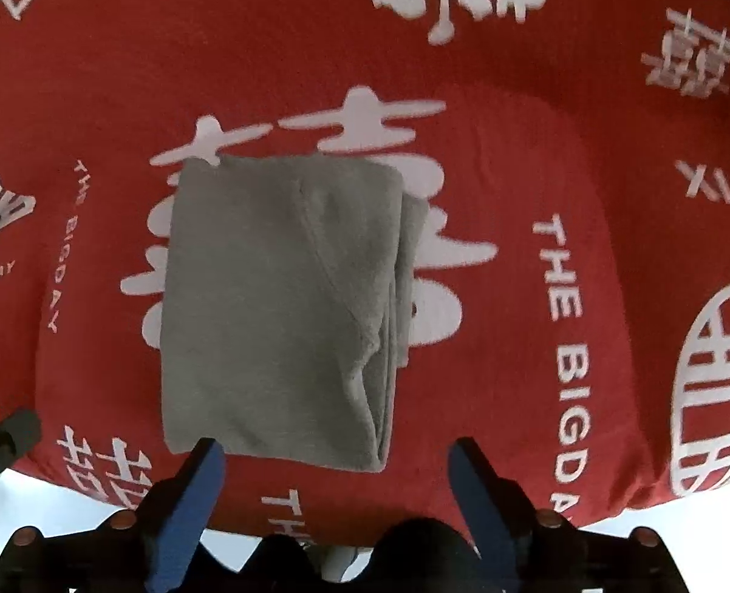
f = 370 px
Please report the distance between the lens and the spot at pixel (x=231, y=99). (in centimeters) 39.1
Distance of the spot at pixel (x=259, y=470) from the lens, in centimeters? 30.4
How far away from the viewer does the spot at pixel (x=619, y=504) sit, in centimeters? 27.0
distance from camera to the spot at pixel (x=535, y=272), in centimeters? 30.9
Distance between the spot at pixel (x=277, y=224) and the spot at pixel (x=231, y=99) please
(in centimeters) 22.7
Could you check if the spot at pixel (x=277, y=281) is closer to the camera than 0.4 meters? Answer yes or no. Yes
